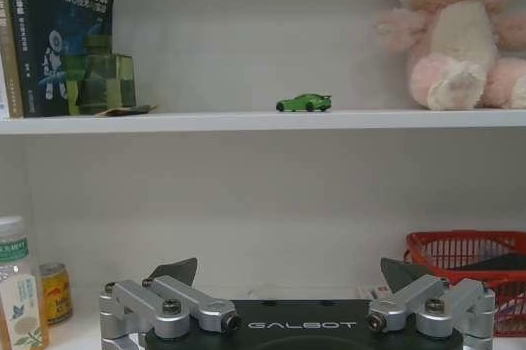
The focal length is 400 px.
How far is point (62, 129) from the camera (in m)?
0.485
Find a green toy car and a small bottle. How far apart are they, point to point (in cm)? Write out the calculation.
Green toy car: at (309, 102), depth ≈ 53.0 cm
Small bottle: at (18, 294), depth ≈ 54.9 cm
Offset in the image plane ≈ 48.5 cm
Depth offset = 54.9 - 53.0 = 1.9 cm
Total distance = √(offset in the image plane² + depth offset²) = √(48.5² + 1.9²) = 48.5 cm
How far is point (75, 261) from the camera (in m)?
0.776
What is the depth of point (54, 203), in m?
0.755
